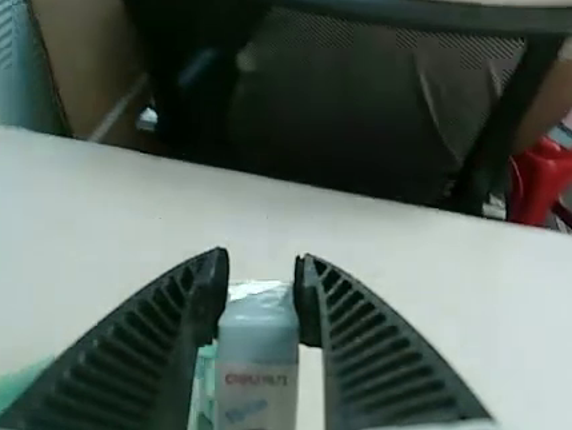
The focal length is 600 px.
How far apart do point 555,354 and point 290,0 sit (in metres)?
0.376

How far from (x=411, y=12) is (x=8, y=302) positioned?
418 millimetres

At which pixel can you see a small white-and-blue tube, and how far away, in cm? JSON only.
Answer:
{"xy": [258, 391], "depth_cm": 13.2}

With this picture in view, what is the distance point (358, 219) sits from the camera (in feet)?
1.838

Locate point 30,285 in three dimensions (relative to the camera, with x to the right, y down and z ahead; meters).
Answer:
(-0.197, 0.053, 0.466)

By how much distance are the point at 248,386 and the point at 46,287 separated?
0.378 m

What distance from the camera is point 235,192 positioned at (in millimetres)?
573

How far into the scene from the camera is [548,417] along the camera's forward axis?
1.395 ft

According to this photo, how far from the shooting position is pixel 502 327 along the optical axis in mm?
481

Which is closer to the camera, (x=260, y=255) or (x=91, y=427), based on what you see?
(x=91, y=427)

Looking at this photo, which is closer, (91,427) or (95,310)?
(91,427)

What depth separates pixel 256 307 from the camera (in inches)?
5.12

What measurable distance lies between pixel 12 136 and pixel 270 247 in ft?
0.968

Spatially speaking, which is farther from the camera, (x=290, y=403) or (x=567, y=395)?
(x=567, y=395)

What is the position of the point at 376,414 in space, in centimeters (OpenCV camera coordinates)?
(1.3, 2.9, 9.0)

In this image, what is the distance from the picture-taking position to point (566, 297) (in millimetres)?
513

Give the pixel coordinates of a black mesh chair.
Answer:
(375, 83)

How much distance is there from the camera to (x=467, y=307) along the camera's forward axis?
493mm

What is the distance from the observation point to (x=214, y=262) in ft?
0.431
